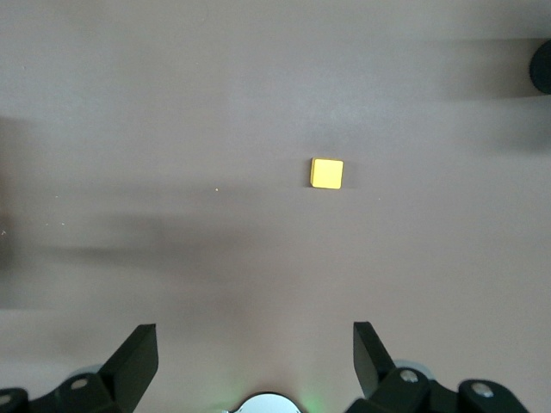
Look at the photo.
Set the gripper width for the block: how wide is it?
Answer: 2.2 inches
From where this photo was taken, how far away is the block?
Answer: 23.2 inches
